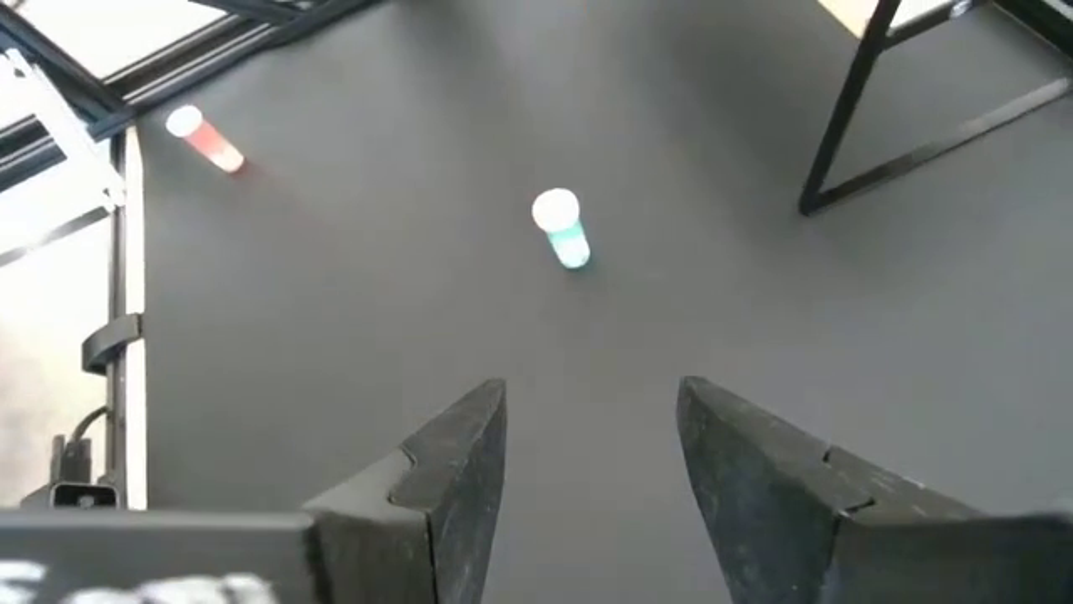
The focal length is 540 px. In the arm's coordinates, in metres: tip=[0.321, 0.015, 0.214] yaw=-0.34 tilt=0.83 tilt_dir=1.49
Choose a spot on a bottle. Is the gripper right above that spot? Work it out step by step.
Bottle: pixel (557, 208)
Going straight down, the gripper lands at: (665, 500)
Gap right in the image ≈ -0.044 m
Gap up in the image ≈ 0.160 m
Image right, in the arm's axes = (cos(yaw), sin(yaw)) = (cos(-0.34), sin(-0.34)) = (0.943, -0.333)
Image up, in the arm's axes = (-sin(yaw), cos(yaw)) = (0.333, 0.943)
Move = gap right * image right + gap up * image up = -0.044 * (0.943, -0.333) + 0.160 * (0.333, 0.943) = (0.012, 0.166) m
Target = tip + move = (0.321, 0.015) + (0.012, 0.166) = (0.333, 0.181) m
Distance to move = sqrt(0.012^2 + 0.166^2) = 0.166 m
Lined up (within 0.02 m)? 0.166 >= 0.02, so no
